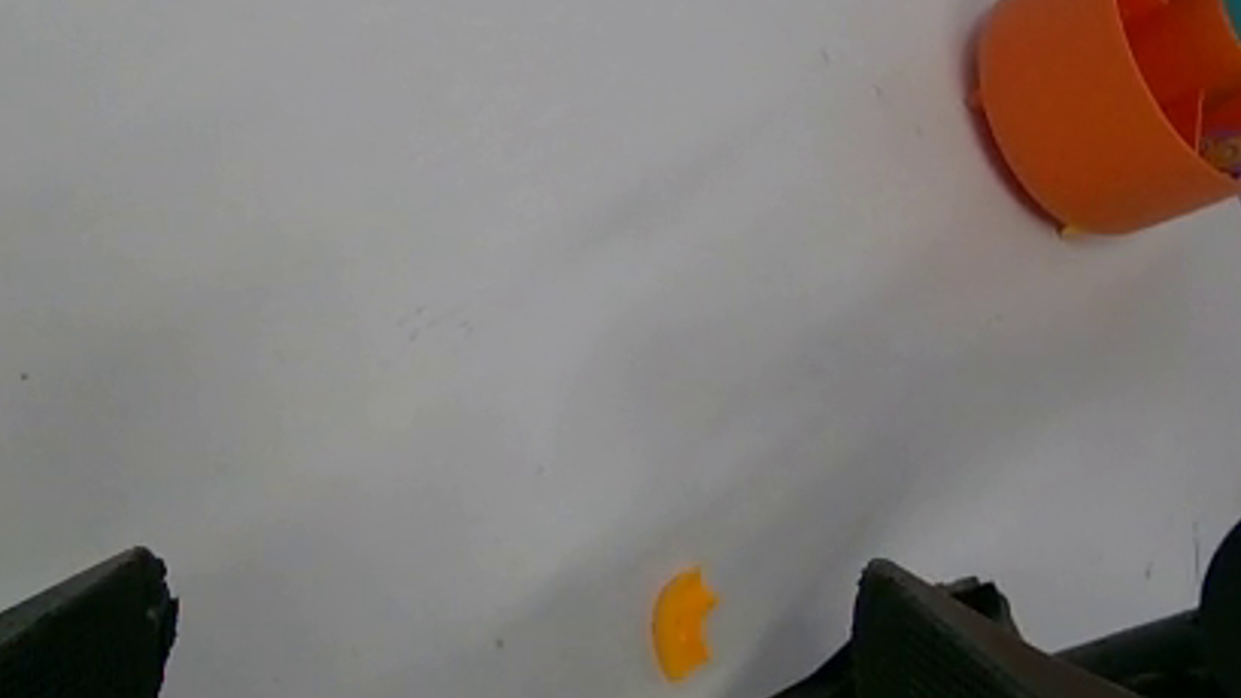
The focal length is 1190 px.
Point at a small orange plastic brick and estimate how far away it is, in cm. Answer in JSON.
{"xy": [681, 641], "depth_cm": 43.7}
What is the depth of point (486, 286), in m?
0.434
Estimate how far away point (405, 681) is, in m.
0.384
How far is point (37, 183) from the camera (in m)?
0.358
